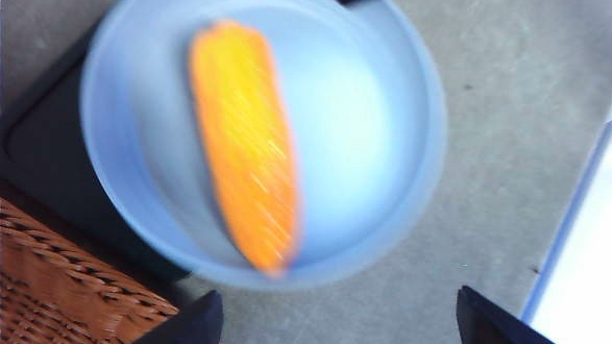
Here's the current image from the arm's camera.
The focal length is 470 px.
Looking down from my wrist, is the corn at [244, 156] off to my left? Return a boolean.
Answer: true
nearest to the jaws — the basket at [52, 323] or the plate at [396, 124]? Answer in a sentence.
Answer: Between the basket at [52, 323] and the plate at [396, 124], the closer to the fingers is the plate.
Robot self-check: advance 8.2 cm in gripper direction; still short of the corn at [244, 156]? Return a boolean.
Answer: true
